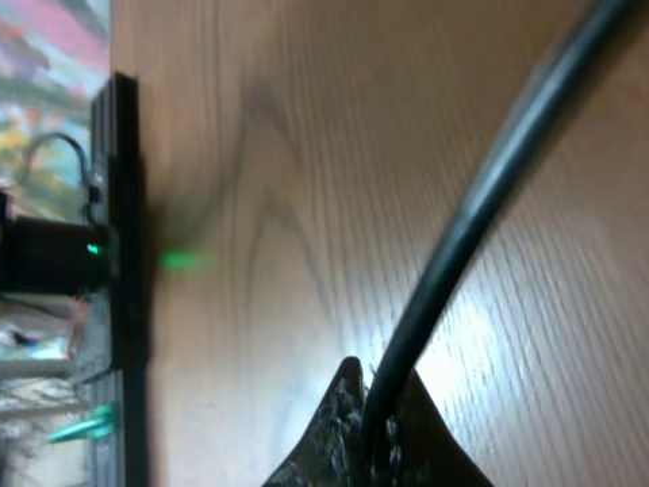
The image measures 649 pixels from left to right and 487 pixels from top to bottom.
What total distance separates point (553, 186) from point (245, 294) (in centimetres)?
19.8

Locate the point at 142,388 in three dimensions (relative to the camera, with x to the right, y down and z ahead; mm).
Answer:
(-143, 115, 359)

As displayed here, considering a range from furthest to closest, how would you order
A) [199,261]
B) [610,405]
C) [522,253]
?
[199,261] > [522,253] > [610,405]

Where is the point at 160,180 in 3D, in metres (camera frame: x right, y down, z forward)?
(-0.144, -0.056, 0.402)

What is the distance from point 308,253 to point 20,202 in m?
1.27

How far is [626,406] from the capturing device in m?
0.14

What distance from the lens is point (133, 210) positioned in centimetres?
41.3

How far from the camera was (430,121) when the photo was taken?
214mm

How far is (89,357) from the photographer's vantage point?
1.238ft

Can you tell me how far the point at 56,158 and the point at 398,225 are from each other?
1164 mm

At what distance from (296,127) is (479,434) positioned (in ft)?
0.67

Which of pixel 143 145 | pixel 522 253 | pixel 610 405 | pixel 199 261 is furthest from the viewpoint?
pixel 143 145

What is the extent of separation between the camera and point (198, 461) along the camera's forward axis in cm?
29.9

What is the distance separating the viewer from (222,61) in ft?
1.19

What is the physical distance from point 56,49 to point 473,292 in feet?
3.26

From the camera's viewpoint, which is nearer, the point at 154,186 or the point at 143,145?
the point at 154,186

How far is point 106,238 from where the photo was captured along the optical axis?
15.23 inches

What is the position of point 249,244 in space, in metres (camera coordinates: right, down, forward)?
(-0.049, 0.000, 0.298)

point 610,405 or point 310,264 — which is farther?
point 310,264

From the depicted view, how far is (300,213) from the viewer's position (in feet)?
0.88

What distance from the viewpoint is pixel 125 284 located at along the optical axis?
0.38 m

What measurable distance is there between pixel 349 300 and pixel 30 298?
276mm
